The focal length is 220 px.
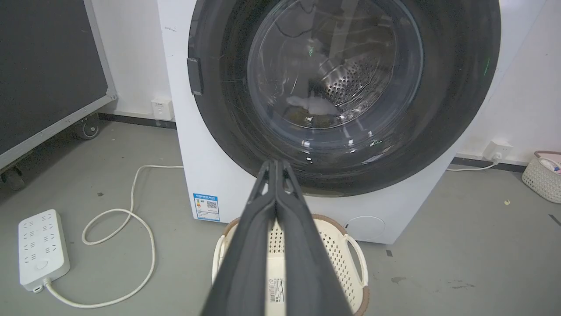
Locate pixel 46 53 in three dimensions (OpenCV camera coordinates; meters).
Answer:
(-0.790, -0.340, 0.684)

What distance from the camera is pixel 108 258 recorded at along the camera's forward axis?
1.832ft

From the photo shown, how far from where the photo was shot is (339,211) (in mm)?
574

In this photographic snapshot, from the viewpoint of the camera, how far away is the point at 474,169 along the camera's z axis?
1054 millimetres

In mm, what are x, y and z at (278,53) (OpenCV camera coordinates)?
(1, -185, 396)

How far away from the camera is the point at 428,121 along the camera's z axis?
14.32 inches

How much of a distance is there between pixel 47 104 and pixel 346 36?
1002mm

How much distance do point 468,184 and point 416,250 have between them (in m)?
0.554

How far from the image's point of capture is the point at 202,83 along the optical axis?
0.380 m

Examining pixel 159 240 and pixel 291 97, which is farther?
pixel 159 240

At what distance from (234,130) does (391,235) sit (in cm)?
53.7

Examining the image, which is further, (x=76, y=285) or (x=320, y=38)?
(x=76, y=285)

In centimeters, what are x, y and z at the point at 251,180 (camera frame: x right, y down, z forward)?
(-6.7, 6.8, 53.7)

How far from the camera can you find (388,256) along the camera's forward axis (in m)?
0.638

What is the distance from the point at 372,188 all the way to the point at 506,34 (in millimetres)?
342

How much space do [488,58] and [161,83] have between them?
1.135m

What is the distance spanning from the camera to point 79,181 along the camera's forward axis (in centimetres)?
78.0

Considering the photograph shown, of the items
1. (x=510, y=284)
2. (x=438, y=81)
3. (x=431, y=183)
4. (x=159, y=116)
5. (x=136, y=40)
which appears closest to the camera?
(x=438, y=81)

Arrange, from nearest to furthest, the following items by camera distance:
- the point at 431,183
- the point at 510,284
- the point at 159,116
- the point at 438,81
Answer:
1. the point at 438,81
2. the point at 431,183
3. the point at 510,284
4. the point at 159,116

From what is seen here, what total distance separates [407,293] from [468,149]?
2.863 feet

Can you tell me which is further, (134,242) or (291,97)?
(134,242)

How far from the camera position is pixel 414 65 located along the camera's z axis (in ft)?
1.204

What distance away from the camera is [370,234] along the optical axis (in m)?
0.617
